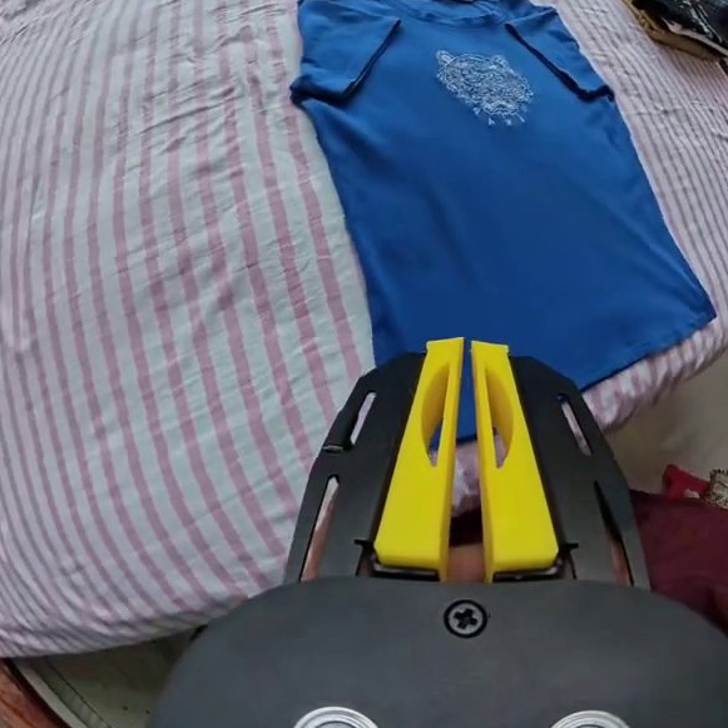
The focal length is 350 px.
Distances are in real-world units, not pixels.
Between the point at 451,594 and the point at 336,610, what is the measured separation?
19 millimetres

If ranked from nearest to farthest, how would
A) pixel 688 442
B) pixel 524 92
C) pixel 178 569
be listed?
pixel 178 569
pixel 524 92
pixel 688 442

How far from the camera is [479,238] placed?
15.72 inches

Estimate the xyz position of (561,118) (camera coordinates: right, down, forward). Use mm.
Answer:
(294, -396, 414)

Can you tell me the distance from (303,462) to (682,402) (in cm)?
173.0

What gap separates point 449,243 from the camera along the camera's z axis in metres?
0.398

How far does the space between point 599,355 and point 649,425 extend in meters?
1.231

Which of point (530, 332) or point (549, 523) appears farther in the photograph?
point (530, 332)

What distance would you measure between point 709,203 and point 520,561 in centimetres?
85.6

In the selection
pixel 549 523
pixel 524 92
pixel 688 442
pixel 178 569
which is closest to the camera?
pixel 549 523

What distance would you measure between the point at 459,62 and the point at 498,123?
0.130 m

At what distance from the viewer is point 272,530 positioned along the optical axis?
374 millimetres

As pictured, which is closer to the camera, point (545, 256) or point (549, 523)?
point (549, 523)

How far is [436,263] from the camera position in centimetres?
39.8

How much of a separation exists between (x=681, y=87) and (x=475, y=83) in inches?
25.78

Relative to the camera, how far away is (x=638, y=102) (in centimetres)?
43.8

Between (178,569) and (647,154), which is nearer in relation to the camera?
(178,569)

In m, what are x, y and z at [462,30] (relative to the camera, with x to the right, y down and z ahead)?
(0.126, -0.555, 0.408)

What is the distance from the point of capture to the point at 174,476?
0.370 m

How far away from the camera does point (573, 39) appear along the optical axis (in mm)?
415

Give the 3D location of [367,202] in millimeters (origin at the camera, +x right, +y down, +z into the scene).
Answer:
(-2, -190, 394)

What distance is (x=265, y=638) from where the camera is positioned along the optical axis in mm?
49

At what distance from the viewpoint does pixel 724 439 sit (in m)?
1.209
